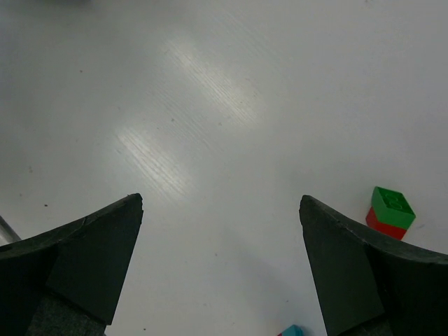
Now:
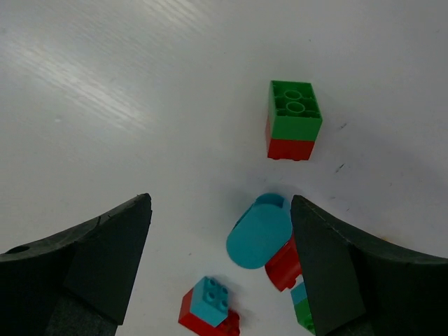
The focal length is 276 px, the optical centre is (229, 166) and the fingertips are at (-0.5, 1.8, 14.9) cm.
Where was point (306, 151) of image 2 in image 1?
[401, 235]
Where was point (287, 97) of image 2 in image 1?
[388, 198]
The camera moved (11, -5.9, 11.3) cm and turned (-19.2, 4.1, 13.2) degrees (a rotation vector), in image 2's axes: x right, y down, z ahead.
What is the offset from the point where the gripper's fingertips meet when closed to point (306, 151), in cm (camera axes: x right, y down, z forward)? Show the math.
In image 1: (401, 235)
Lens distortion: small
With the camera's turn undone = (401, 235) rotated by (19.2, -4.1, -13.2) degrees = (374, 104)
Disparity in x = 374 − 306 = 68 px
Pixels from centre = 374 − 229 = 145 px
Depth = (focal length × move right − pixels from centre × move ahead) ÷ disparity = (276 × 11 − 145 × 11.3) ÷ 68 = (3036 − 1638.5) ÷ 68 = 1397.5 ÷ 68 = 20.6 cm
Right of the camera = (x − centre x) × depth ÷ focal length = (306 − 229) × 20.6 ÷ 276 = 5.7 cm
Down from the camera = (y − centre y) × depth ÷ focal length = (151 − 166) × 20.6 ÷ 276 = -1.1 cm
From the fingertips = (right, down, depth) − fingertips = (5.7, -1.1, 20.6) − (-0.5, 1.8, 14.9) = (6.2, -2.9, 5.7) cm
Between the fingers? no
